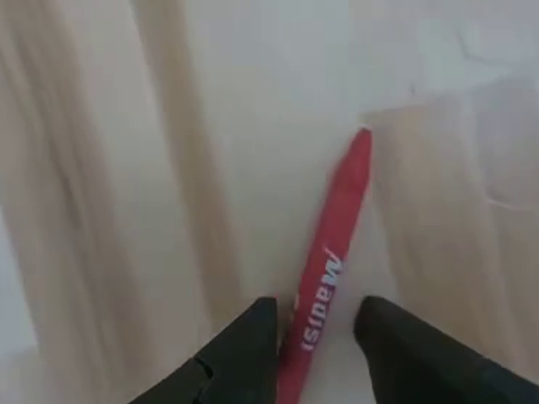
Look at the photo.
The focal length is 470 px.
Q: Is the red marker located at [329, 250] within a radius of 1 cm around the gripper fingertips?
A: No
